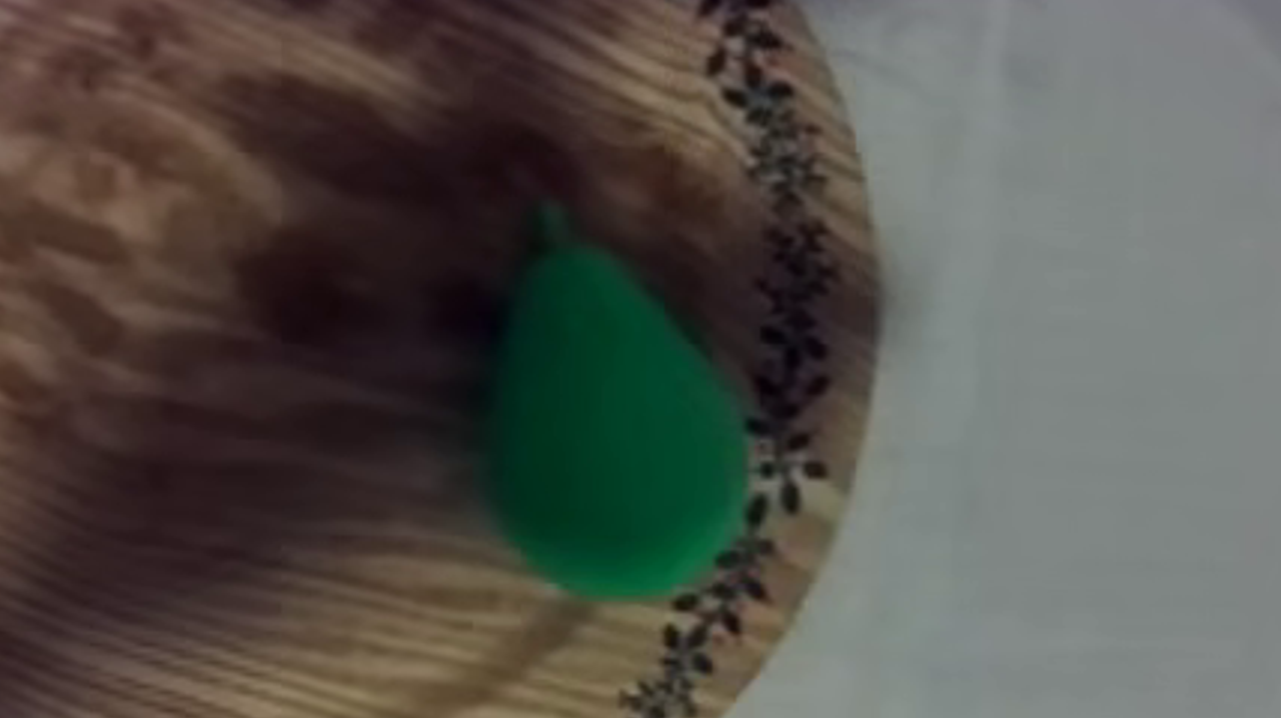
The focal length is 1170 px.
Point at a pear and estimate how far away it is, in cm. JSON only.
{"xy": [618, 432], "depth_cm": 24.4}
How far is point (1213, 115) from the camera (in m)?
0.327
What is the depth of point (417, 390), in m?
0.276
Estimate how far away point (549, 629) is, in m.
0.299
